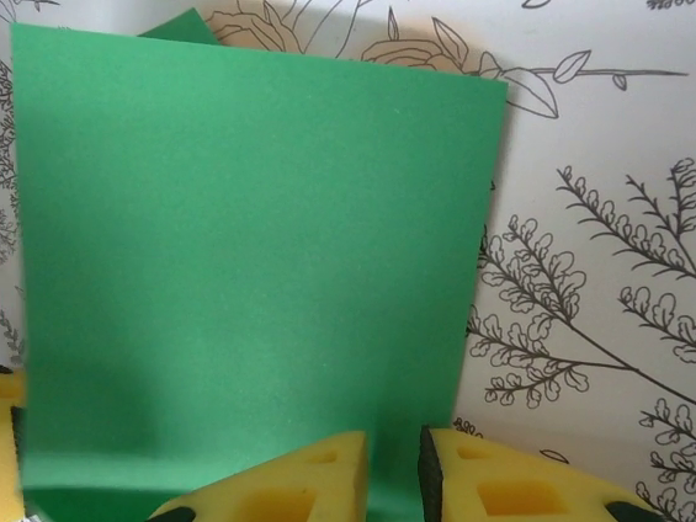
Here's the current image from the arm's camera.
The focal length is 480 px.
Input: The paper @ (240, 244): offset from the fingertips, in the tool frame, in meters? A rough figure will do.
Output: It's 0.03 meters left, 0.04 meters up and 0.01 meters forward in the gripper's frame.
